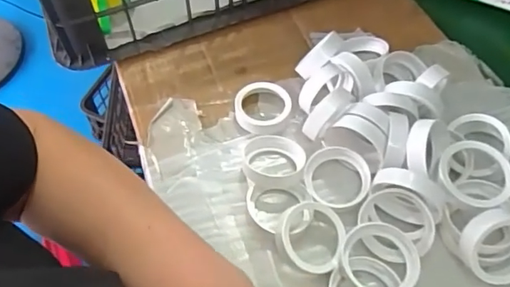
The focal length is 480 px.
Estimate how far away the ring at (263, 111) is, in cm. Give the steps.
Opposite edges: (233, 107), (292, 107)
Real span: about 5.6 cm
Apparent span = 292 - 233 = 59 px
Distance from the camera = focal length * real span / apparent span = 480 * 5.6 / 59 = 45.6 cm
